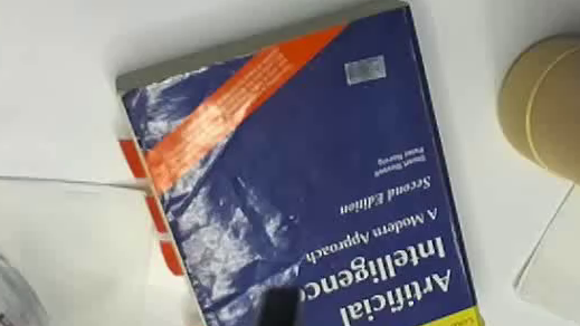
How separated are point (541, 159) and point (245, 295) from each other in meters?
0.217

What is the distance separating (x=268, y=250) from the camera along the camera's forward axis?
0.529 metres

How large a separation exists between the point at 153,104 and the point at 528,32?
267 millimetres

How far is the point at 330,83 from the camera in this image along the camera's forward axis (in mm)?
510

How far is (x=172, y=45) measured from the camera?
52.8 centimetres

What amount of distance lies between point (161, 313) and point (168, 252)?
5.3cm

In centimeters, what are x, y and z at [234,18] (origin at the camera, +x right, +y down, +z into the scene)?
(-3.4, -9.1, 53.1)

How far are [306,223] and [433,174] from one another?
9.0cm

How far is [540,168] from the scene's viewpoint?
60.0cm

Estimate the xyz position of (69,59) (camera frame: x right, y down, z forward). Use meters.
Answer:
(-0.132, -0.062, 0.518)

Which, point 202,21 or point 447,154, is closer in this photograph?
point 202,21

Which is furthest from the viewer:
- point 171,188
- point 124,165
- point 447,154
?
point 447,154

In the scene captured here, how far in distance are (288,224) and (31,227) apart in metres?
0.163

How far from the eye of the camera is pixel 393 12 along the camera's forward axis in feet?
1.667

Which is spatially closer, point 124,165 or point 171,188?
point 171,188

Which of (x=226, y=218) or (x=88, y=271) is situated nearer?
(x=226, y=218)

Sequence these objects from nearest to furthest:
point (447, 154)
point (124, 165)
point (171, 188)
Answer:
point (171, 188) < point (124, 165) < point (447, 154)

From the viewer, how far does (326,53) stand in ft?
1.656

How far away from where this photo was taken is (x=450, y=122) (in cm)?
57.8

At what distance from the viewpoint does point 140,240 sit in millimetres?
553

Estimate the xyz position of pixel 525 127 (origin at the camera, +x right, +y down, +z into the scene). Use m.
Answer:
(0.160, -0.024, 0.547)

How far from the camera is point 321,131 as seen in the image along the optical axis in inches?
20.33

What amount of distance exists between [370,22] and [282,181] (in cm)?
11.2
